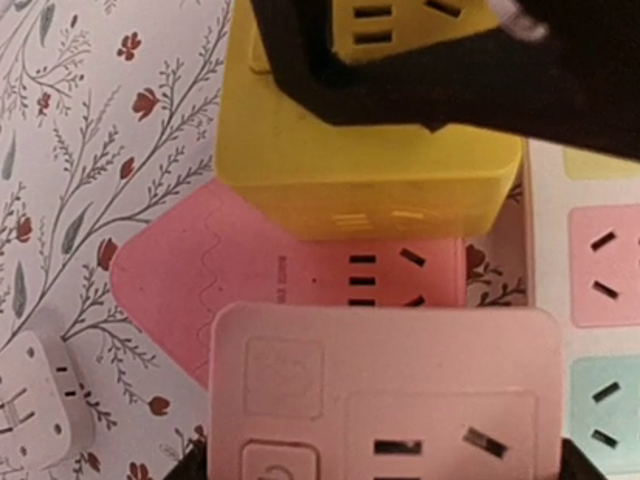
In camera coordinates, the yellow cube @ <354, 178> has a depth of ten centimetres.
From the lens, the pink cube @ <385, 442> is about eight centimetres away.
The camera sees the spot at pixel <603, 377> at a depth of thirteen centimetres.
The spot at pixel <39, 130> appears at a camera distance of twenty-eight centimetres.
Between the spot at pixel <434, 451> and the spot at pixel <419, 250>, the object deeper in the scene is the spot at pixel <419, 250>.
Of the spot at pixel <143, 75> and the spot at pixel <509, 378>, the camera is closer to the spot at pixel <509, 378>.
The distance between the camera and the spot at pixel <461, 411> comes out to eight centimetres.
